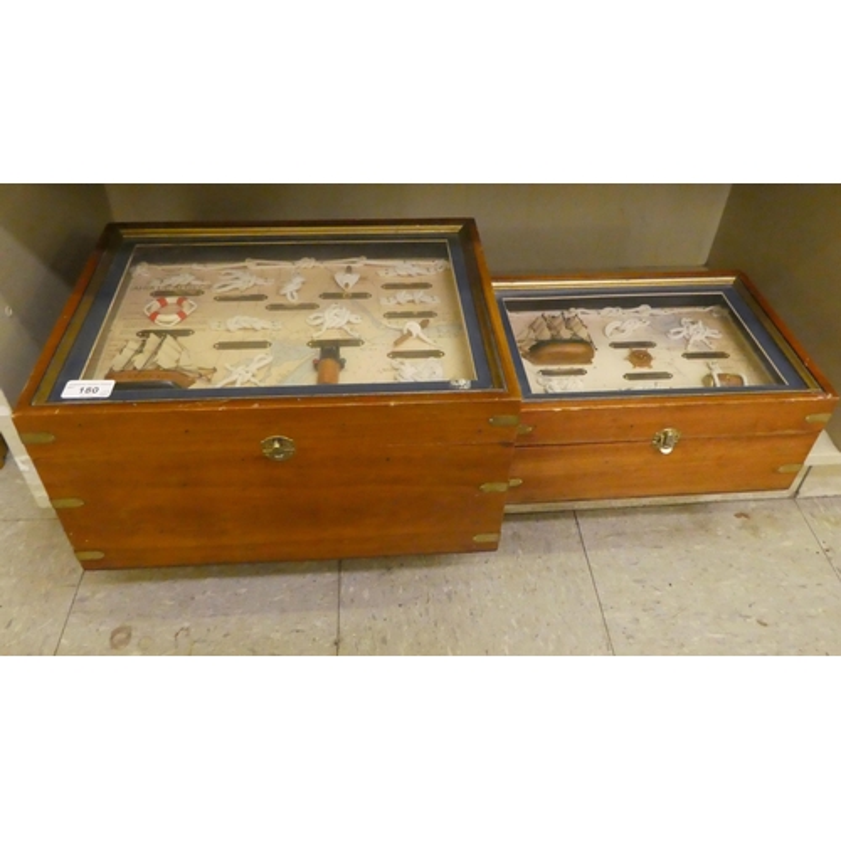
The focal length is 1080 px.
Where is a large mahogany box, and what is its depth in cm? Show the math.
Location: (276, 396)
Edge pixels: (14, 416), (513, 375)
Size in pixels = √((513 - 14)² + (416 - 375)²) = 501 px
Actual size ≈ 46.6 cm
Distance = focal length × actual size / size in pixels = 1080 × 46.6 / 501 = 100.5 cm
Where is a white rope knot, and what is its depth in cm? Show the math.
Location: (244, 323)
Edge pixels: (211, 323), (280, 323)
Size in pixels = 280 - 211 = 69 px
Actual size ≈ 6.8 cm
Distance = focal length × actual size / size in pixels = 1080 × 6.8 / 69 = 106.4 cm
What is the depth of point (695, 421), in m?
1.067
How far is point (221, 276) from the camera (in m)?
1.110
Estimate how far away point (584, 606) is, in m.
1.107
